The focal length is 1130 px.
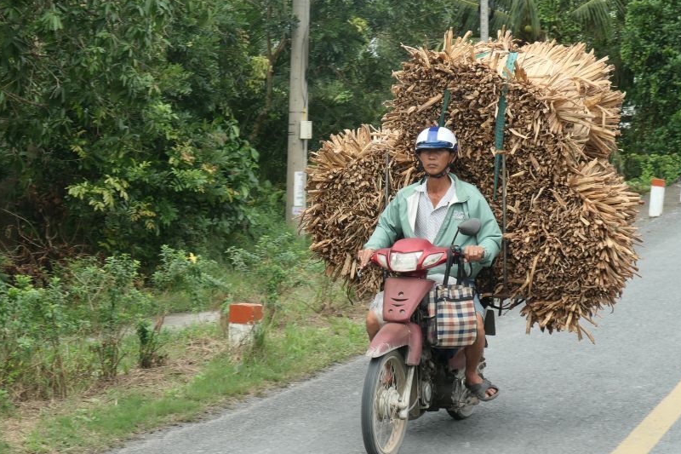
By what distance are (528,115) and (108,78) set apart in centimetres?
426

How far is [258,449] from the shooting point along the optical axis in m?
6.55

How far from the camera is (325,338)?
10.00m

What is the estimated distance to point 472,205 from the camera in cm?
679

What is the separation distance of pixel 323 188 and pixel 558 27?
2640 cm

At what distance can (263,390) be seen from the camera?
8195mm

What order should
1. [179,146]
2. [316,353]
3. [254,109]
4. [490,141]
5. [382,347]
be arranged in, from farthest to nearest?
[254,109], [179,146], [316,353], [490,141], [382,347]

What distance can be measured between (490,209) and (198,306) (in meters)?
6.15

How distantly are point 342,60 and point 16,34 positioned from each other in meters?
13.4

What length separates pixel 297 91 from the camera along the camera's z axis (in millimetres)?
20431

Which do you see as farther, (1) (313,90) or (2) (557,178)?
(1) (313,90)

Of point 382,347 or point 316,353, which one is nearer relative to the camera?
point 382,347

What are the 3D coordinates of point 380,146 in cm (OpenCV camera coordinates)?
(27, -54, 759)

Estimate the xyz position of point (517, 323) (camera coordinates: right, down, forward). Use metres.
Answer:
(1.69, 0.92, 10.83)

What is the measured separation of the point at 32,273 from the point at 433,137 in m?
10.1

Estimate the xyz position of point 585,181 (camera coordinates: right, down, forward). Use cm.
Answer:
(148, -27, 691)

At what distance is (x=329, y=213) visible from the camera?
791cm

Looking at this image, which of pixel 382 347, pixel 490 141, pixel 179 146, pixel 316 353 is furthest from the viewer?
pixel 179 146

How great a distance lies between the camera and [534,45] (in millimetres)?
7729

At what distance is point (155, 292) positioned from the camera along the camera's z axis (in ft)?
44.8

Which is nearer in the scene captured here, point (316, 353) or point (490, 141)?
point (490, 141)

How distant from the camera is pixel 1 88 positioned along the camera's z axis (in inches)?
386

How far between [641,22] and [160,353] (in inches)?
961
